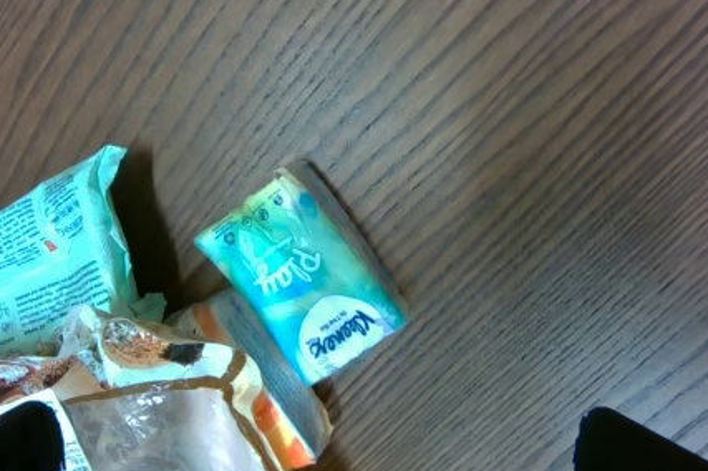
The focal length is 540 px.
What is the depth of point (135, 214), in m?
0.239
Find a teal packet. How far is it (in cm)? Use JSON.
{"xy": [287, 247], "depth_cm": 19.7}
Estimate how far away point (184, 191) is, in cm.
23.3
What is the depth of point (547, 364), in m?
0.215
